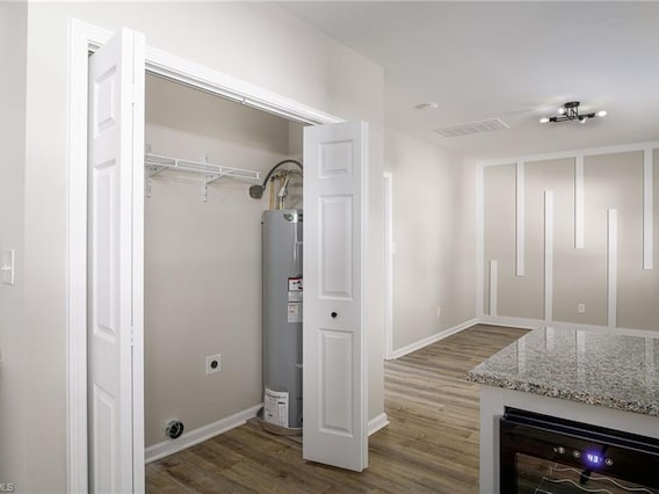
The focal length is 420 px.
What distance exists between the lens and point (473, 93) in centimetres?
369

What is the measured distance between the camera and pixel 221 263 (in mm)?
3111

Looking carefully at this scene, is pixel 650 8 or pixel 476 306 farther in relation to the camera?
pixel 476 306

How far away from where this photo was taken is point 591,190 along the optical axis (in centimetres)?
596

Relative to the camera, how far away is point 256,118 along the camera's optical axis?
11.0 feet

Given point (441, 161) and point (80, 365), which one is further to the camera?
point (441, 161)

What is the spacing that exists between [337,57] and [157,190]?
4.85 feet

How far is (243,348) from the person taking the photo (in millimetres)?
3258

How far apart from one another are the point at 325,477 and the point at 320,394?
17.8 inches

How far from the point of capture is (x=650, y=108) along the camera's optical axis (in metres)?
4.09

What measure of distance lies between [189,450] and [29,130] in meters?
2.20

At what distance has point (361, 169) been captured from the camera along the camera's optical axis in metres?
2.45

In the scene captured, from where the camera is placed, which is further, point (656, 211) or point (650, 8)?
point (656, 211)

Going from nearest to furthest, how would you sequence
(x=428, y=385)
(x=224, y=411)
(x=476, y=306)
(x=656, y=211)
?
(x=224, y=411) < (x=428, y=385) < (x=656, y=211) < (x=476, y=306)

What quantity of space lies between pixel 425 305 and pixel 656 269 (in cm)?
309

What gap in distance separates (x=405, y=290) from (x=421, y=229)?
918 mm

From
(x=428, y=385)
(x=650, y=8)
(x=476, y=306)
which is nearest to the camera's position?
(x=650, y=8)

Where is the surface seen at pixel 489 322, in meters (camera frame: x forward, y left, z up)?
(6.90, -2.63, -1.25)

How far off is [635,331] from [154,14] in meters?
6.58

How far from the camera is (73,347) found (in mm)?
1513

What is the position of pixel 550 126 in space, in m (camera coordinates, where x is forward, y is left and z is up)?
(4.80, -2.54, 1.38)

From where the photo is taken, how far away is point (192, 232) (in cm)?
293

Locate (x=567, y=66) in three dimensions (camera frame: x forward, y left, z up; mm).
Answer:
(3118, -1783, 1350)
